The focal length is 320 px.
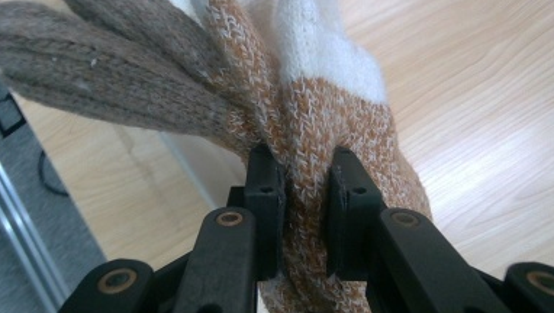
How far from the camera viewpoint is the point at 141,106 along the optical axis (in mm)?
104

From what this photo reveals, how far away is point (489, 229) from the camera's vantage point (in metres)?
0.294

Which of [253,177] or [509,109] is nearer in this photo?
[253,177]

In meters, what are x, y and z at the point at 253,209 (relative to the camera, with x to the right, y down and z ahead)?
(-0.006, 0.013, 0.078)

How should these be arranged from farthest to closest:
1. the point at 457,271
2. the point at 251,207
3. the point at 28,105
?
the point at 28,105 → the point at 251,207 → the point at 457,271

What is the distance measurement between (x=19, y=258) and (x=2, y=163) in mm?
316

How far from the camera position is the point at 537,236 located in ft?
0.959

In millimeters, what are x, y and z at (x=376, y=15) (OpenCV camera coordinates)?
(94, -134, 300)

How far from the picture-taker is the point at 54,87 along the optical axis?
98 millimetres

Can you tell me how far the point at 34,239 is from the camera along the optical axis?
0.992 m

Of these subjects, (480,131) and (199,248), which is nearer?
(199,248)

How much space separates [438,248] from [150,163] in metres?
0.295

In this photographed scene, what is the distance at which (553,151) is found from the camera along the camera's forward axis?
0.292 m

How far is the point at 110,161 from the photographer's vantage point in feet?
1.026

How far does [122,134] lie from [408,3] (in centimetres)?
30.4

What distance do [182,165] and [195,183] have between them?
0.071 feet

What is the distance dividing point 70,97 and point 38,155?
1.124m

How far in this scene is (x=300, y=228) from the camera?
89mm

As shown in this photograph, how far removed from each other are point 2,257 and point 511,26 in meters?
1.390

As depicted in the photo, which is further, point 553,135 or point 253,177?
point 553,135

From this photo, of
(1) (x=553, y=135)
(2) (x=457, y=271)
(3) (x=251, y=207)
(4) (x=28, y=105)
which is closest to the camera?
(2) (x=457, y=271)

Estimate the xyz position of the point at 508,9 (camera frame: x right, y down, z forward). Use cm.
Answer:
(21.3, -13.6, 29.5)

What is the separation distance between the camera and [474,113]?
295 millimetres
